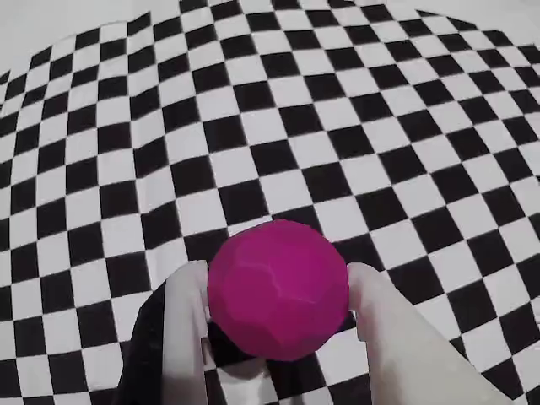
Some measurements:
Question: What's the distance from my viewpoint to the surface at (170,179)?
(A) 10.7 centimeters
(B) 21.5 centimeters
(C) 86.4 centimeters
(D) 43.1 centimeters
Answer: (B)

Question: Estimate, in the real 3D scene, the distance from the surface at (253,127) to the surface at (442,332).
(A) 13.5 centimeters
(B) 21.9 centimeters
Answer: (A)

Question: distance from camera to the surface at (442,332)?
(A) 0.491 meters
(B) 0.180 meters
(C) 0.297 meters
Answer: (B)

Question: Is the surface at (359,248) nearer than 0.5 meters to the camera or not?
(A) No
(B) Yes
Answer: (B)

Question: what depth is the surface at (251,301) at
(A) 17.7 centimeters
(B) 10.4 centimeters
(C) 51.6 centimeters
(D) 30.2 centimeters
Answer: (B)

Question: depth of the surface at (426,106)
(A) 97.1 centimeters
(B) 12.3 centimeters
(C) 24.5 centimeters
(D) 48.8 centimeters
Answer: (C)

